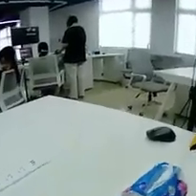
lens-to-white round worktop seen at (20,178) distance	46 centimeters
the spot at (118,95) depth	383 centimeters
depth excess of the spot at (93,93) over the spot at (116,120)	325 centimeters
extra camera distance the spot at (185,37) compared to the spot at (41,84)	80 centimeters
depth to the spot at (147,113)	291 centimeters
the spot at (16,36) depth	320 centimeters
